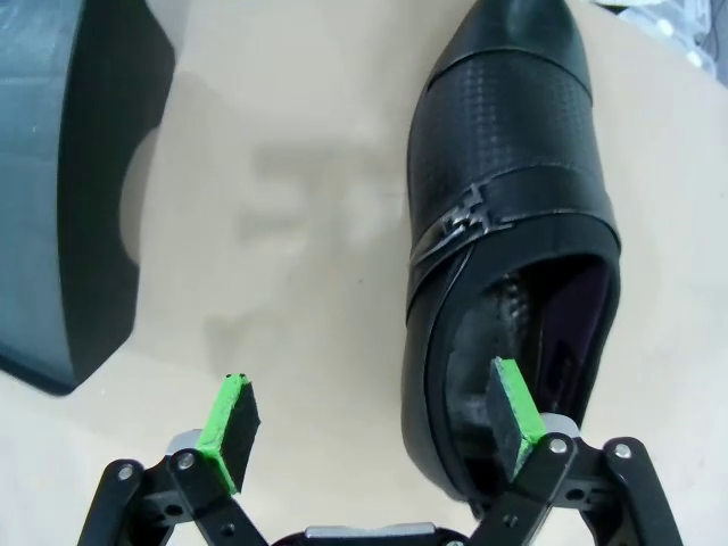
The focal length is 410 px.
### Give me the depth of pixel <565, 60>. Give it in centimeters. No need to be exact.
16 centimeters

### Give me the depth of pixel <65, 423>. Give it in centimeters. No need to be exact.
22 centimeters

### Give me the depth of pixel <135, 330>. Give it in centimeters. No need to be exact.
22 centimeters

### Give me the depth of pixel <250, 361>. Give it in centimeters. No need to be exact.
22 centimeters

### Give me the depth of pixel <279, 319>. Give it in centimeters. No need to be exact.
22 centimeters

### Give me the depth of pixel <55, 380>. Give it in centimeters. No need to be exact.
16 centimeters

